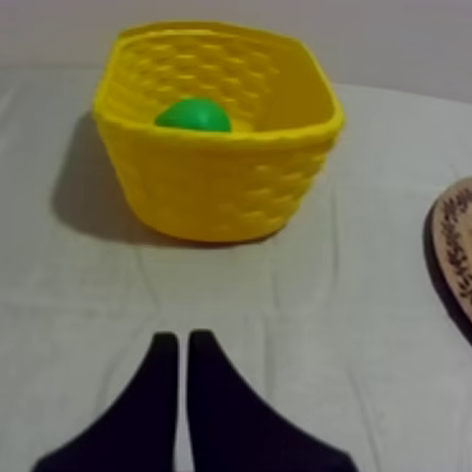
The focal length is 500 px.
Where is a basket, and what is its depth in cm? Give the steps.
Position in the image: (214, 180)
Opposite edges: (96, 122), (334, 142)
Span in pixels = √((334 − 96)² + (142 − 122)²) = 239 px
Real span ≈ 17.1 cm
Distance from the camera = focal length × real span ÷ span in pixels = 500 × 17.1 ÷ 239 = 35.8 cm
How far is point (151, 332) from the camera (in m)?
0.34
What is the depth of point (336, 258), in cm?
40.3
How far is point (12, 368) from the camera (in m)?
0.31
